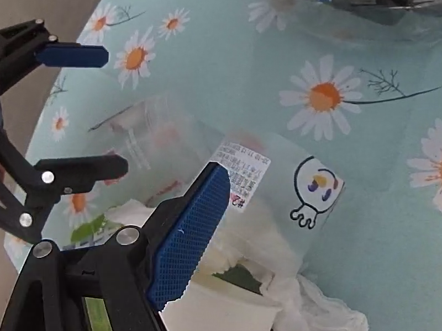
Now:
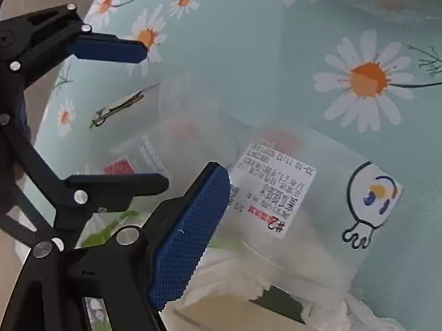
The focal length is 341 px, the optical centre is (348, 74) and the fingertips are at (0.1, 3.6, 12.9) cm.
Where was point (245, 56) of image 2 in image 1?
[223, 74]
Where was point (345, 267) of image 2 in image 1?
[296, 246]
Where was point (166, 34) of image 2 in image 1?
[155, 53]
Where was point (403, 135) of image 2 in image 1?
[351, 143]
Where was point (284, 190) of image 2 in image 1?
[246, 175]
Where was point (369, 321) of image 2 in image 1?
[319, 299]
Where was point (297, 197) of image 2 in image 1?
[255, 181]
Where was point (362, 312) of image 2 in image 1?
[313, 291]
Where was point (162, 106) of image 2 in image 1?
[149, 115]
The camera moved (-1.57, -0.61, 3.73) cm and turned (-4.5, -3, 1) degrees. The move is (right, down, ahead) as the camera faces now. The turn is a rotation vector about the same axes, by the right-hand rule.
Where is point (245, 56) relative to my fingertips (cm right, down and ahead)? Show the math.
In image 1: (223, 74)
Lens distortion: small
With the camera's turn undone = (223, 74) rotated by (4.5, 3, -1) degrees = (242, 49)
Shift in y = 49 - 56 = -7 px, too small to triangulate
Depth ≈ 23.0 cm
Right of the camera ≈ -7.2 cm
Down from the camera ≈ -1.2 cm
From the fingertips = (right, down, depth) - fingertips = (-7.2, -1.2, 23.0) - (0.1, 3.6, 12.9) = (-7.3, -4.8, 10.1) cm
If I closed now, would that point be between the fingertips? no
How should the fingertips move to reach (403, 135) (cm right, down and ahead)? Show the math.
In image 1: (351, 143)
Lens distortion: small
With the camera's turn undone = (351, 143) rotated by (4.5, 3, -1) degrees = (370, 115)
Shift in x = 370 - 403 = -33 px
Pixels from centre = 370 - 348 = 22 px
Depth = (focal length · move right - pixels from centre · move ahead) / shift = (341 · (-1.57) - 22 · 3.73) / (-33) = (-535.37 - 82.06) / (-33) = -617.43 / (-33) = 18.7 cm
Right of the camera = (x - centre x) · depth / focal length = (403 - 348) · 18.7 / 341 = 3.0 cm
Down from the camera = (y - centre y) · depth / focal length = (135 - 74) · 18.7 / 341 = 3.3 cm
From the fingertips = (right, down, depth) - fingertips = (3.0, 3.3, 18.7) - (0.1, 3.6, 12.9) = (2.9, -0.3, 5.8) cm
If I closed now, would that point be between the fingertips? no
